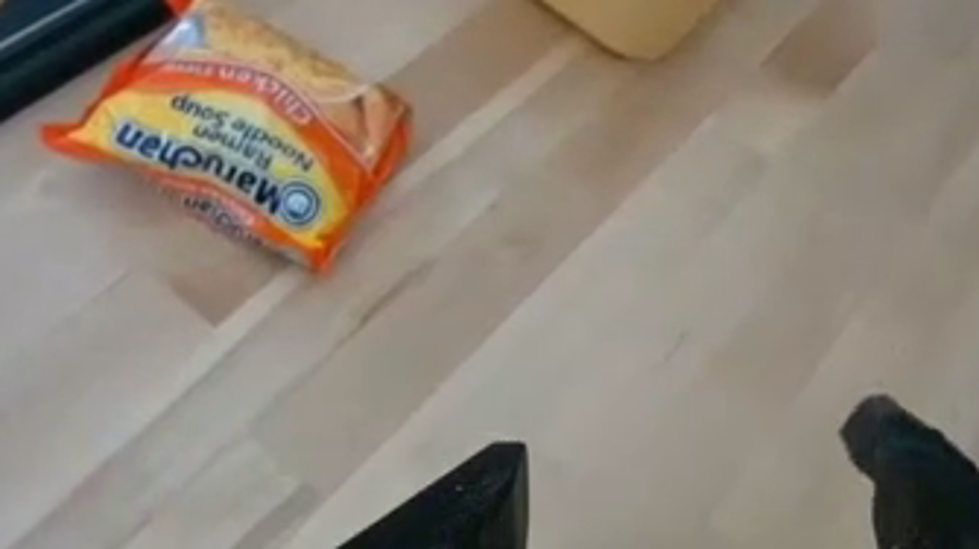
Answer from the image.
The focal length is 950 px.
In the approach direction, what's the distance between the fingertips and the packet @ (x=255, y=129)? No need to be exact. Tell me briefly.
Estimated 34 centimetres.
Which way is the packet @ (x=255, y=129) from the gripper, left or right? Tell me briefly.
It's left for the packet @ (x=255, y=129).
